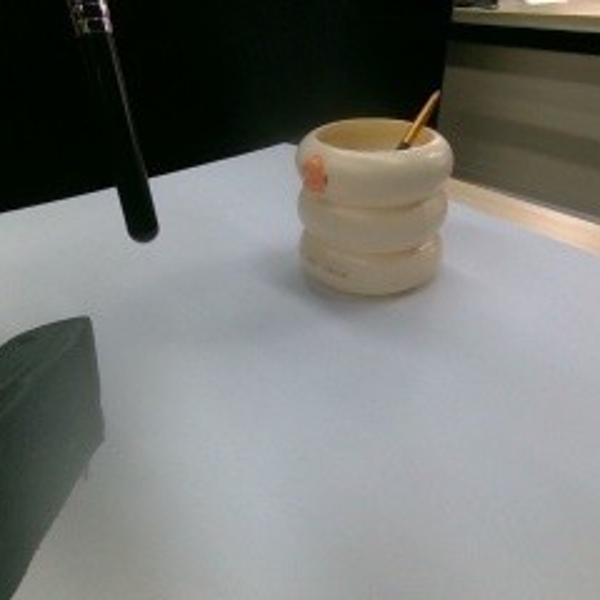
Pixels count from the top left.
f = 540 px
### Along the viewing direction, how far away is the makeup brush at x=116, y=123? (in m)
Looks like 0.185 m.

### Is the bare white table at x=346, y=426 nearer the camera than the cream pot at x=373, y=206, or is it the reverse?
The bare white table is closest.

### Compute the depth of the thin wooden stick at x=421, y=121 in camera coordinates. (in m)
The camera is 0.361 m from the thin wooden stick at x=421, y=121.

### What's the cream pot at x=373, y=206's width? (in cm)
Around 9.6 cm across.

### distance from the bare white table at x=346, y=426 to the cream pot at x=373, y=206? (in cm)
Best guess: 13.5 cm.

